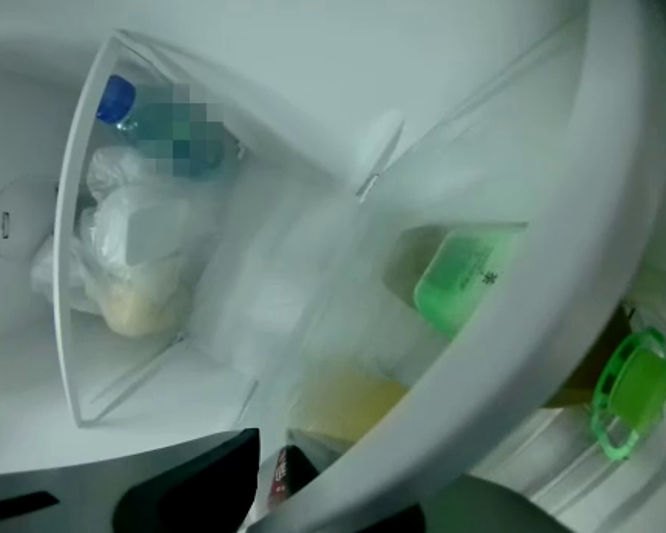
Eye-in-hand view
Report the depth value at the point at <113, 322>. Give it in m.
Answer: Approx. 0.221 meters
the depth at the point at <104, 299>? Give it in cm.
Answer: Approx. 21.4 centimeters
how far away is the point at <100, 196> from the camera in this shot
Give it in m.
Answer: Approx. 0.159 meters
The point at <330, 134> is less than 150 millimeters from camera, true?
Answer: No
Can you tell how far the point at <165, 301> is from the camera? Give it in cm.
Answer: Approx. 30.2 centimeters
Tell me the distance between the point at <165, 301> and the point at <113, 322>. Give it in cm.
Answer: Approx. 9.0 centimeters
